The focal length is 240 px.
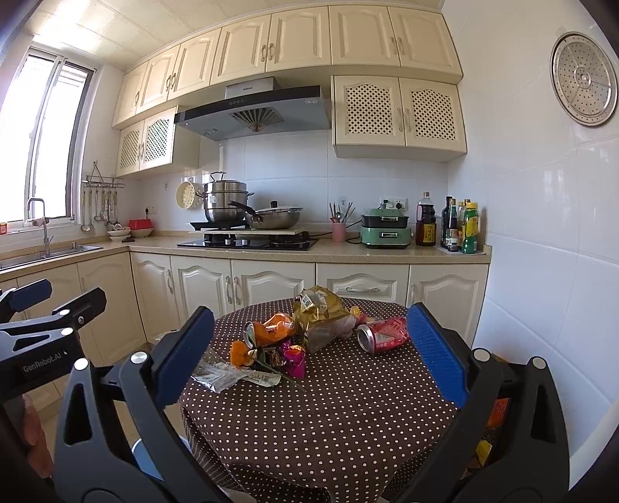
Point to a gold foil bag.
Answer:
[321,310]

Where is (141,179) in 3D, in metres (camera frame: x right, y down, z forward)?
(-1.576, -0.546, 1.762)

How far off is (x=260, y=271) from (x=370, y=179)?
2.959 feet

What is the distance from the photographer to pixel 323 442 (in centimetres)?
20.4

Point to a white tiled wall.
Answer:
[542,271]

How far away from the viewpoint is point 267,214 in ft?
3.95

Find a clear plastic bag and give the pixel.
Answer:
(217, 373)

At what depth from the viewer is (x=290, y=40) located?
103.2 centimetres

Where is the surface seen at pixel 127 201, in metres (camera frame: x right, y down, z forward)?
(-1.658, -0.328, 1.666)

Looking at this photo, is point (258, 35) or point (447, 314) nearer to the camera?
point (447, 314)

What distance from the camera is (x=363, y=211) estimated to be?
1494mm

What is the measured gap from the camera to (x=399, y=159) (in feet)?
4.67

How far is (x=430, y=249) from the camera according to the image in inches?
41.86

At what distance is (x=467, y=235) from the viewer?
921mm

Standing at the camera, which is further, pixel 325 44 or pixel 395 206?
pixel 395 206

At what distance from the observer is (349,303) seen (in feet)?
2.19

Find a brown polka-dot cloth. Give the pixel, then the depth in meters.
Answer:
(329,418), 0.248 meters

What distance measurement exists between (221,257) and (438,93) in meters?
1.49

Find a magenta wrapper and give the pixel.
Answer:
(294, 360)

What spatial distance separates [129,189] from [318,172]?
1.71 metres

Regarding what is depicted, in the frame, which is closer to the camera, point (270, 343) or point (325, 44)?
point (270, 343)

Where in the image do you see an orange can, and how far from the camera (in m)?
(271,329), 0.459 m

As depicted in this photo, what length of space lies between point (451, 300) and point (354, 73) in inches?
50.23
